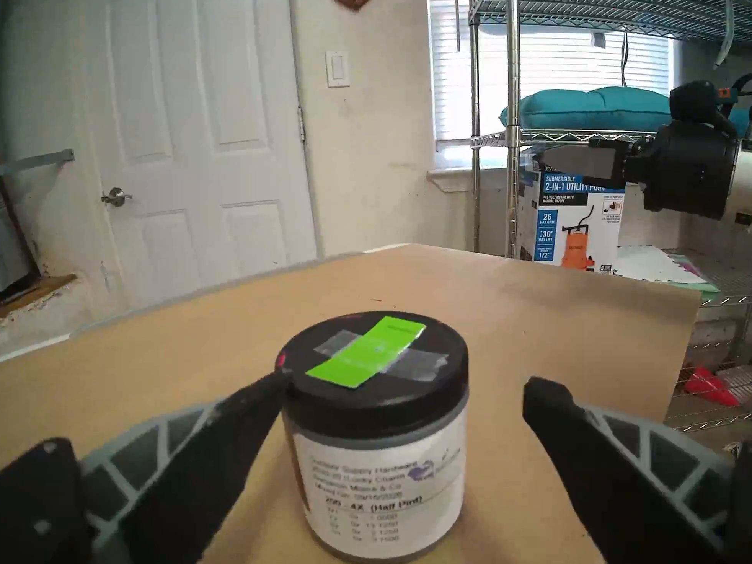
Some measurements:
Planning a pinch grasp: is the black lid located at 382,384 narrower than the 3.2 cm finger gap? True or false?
false

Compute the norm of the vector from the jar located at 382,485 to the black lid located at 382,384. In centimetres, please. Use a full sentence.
The 3D distance between the jar located at 382,485 and the black lid located at 382,384 comes to 3.4 cm.

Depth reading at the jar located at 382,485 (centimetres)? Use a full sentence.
The jar located at 382,485 appears at a camera distance of 11.7 cm.

